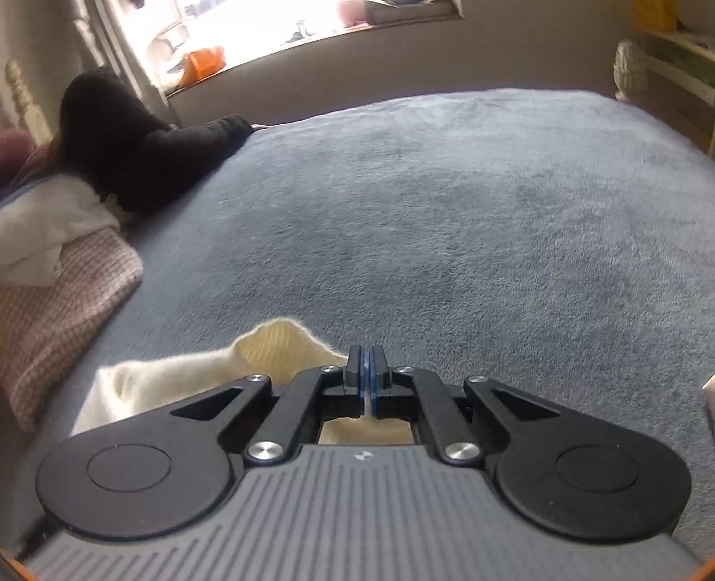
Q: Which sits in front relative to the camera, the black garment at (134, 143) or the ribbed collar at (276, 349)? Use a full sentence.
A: Looking at the black garment at (134, 143) and the ribbed collar at (276, 349), what sits nearer the lens is the ribbed collar.
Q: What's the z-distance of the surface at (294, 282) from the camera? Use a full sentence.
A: From where the picture was taken, the surface at (294, 282) is about 0.286 m away.
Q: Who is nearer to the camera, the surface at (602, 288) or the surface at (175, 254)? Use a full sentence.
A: The surface at (602, 288) and the surface at (175, 254) differ in depth, and the closer of them is the surface at (602, 288).
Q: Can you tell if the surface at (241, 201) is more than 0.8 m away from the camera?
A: no
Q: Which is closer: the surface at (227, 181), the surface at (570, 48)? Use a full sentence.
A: Looking at the surface at (227, 181) and the surface at (570, 48), the camera sits closer to the surface at (227, 181).
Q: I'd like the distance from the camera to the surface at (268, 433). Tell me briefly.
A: The camera depth at the surface at (268, 433) is 0.063 m.
